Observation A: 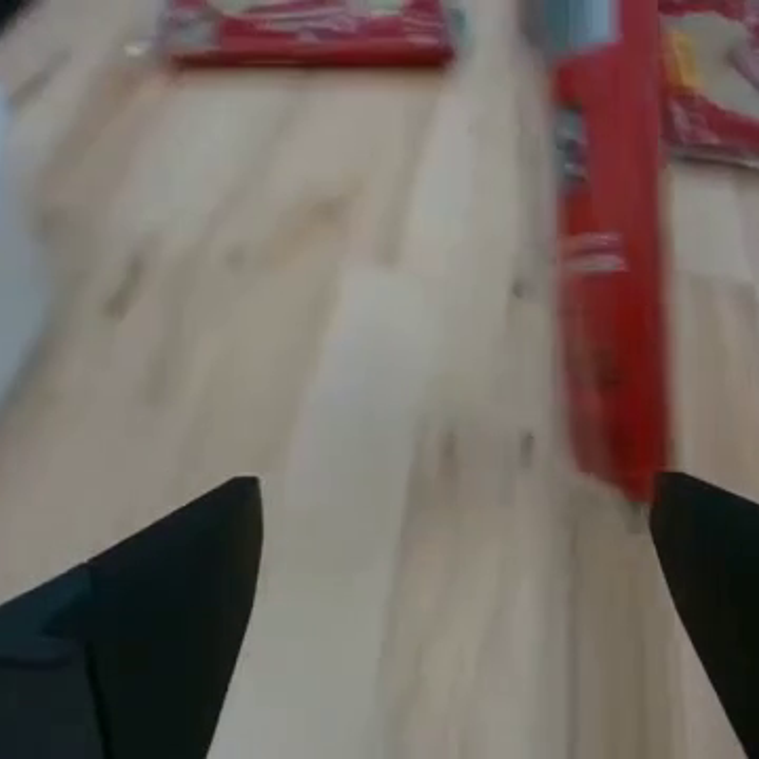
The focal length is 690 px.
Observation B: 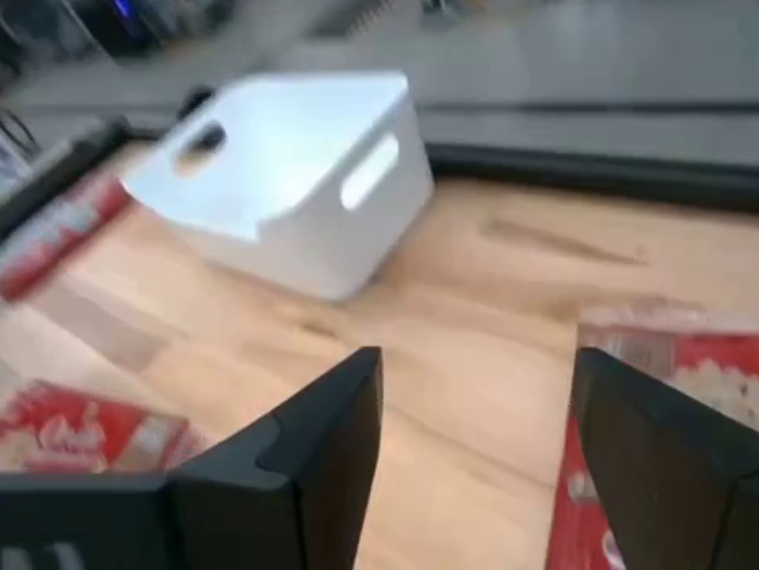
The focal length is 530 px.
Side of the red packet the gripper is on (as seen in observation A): right
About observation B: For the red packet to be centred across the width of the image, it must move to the right.
